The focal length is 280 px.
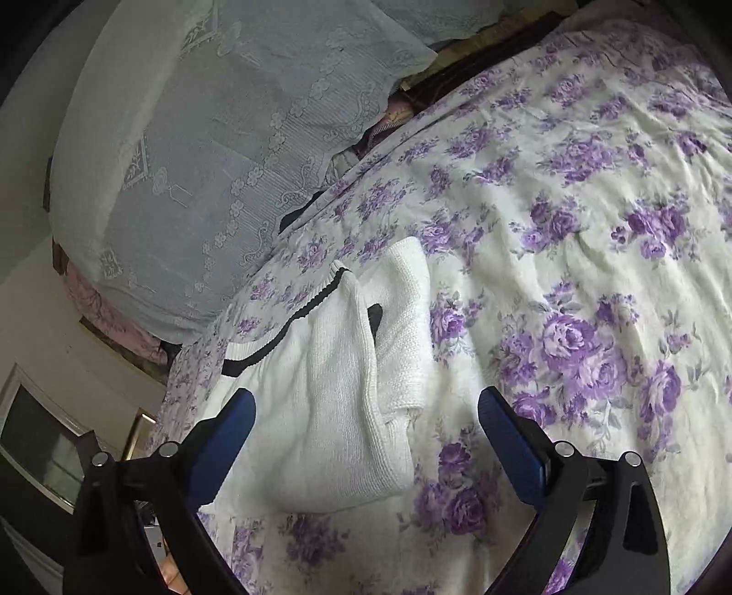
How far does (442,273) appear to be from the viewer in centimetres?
19.4

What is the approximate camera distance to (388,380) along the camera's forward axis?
0.505 feet

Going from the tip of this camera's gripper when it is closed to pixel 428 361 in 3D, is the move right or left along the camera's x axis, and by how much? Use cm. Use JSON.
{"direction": "right", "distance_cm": 3.2}

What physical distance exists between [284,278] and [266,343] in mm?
183

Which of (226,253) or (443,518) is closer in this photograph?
(443,518)

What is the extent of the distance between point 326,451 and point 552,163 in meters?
0.266

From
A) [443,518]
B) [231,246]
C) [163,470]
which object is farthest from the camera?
[231,246]

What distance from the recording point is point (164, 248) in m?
0.727

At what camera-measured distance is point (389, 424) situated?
0.452 feet

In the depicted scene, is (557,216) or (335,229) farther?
(335,229)

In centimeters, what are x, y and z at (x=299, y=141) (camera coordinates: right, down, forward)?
(-15.5, -38.3, 53.8)

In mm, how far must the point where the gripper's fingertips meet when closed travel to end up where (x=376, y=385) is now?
27

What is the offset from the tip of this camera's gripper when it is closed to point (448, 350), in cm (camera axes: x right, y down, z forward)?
(4.3, -1.5, 2.1)

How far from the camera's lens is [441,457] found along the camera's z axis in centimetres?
11.3

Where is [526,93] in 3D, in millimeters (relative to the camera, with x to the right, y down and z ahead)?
(205, -284, 239)

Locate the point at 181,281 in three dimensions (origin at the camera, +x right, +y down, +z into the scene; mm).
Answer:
(-645, -105, 818)

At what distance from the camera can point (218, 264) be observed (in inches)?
30.89

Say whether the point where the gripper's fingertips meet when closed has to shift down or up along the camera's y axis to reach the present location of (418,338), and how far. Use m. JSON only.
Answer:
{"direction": "up", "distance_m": 0.021}

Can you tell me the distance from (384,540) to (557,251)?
17.3 centimetres

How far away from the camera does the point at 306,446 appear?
0.582 ft

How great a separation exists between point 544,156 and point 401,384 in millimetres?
212

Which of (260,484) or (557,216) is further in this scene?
(260,484)

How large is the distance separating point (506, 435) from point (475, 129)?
0.346 metres

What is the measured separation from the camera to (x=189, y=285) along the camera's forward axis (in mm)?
834

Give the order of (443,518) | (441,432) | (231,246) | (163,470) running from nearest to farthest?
(163,470)
(443,518)
(441,432)
(231,246)

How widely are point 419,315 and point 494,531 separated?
12.8cm

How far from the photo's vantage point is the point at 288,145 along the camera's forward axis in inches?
21.62
